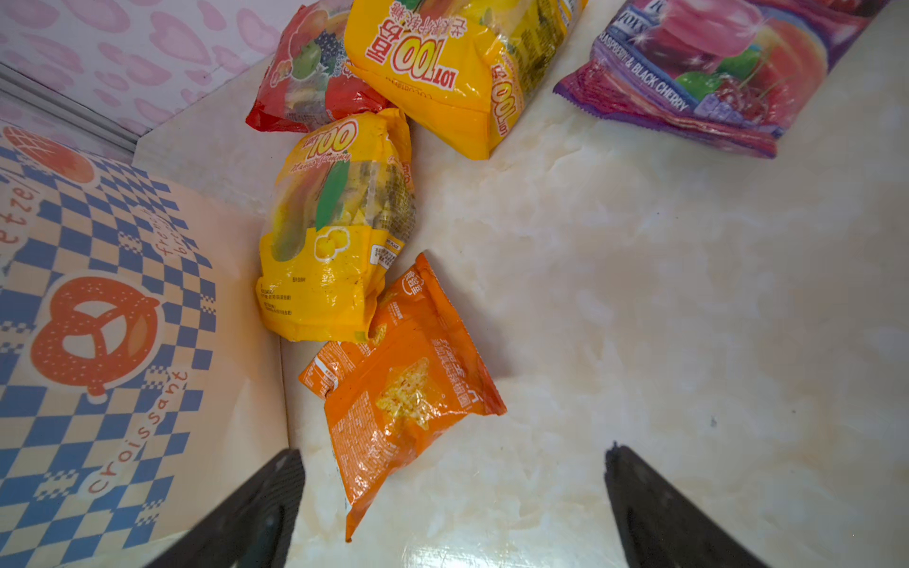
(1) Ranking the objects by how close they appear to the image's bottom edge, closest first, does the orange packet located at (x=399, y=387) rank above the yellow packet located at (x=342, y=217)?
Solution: yes
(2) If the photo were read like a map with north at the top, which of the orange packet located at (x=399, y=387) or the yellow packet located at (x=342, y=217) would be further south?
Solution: the orange packet
